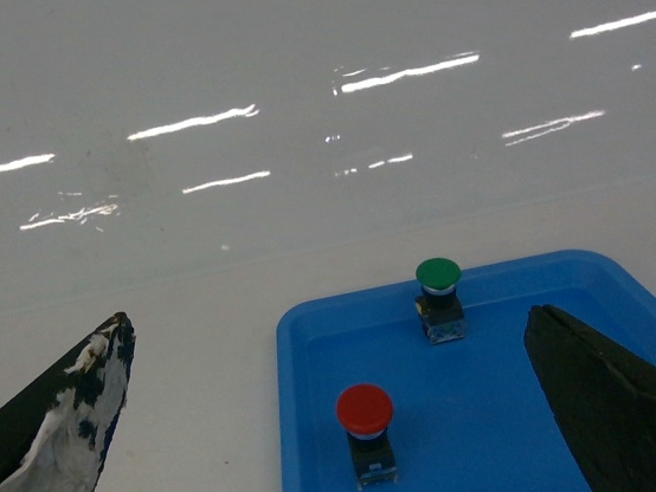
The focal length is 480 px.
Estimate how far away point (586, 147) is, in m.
0.615
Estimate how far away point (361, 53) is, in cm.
60.1
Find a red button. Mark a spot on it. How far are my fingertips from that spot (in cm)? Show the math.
Where the fingertips would meet: at (330, 323), depth ≈ 10.0 cm
Red button: at (364, 427), depth ≈ 30.6 cm
Forward = object depth - fingertip depth = 30.6 - 10.0 = 20.6 cm
Right of the fingertips ≈ 4.0 cm
Down from the fingertips ≈ 11.5 cm
Distance = √(forward² + right² + down²) = √(20.6² + 4.0² + 11.5²) = 23.9 cm
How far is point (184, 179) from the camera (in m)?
0.629
